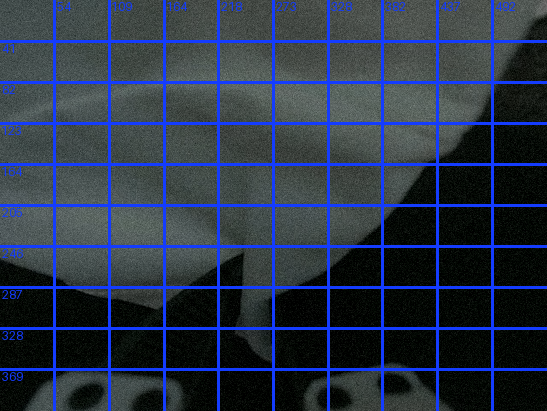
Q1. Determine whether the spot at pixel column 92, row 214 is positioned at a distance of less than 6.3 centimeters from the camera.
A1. Nope

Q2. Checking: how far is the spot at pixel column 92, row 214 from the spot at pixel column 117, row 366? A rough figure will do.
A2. 7 centimeters

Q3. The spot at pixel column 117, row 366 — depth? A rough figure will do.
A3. 10 centimeters

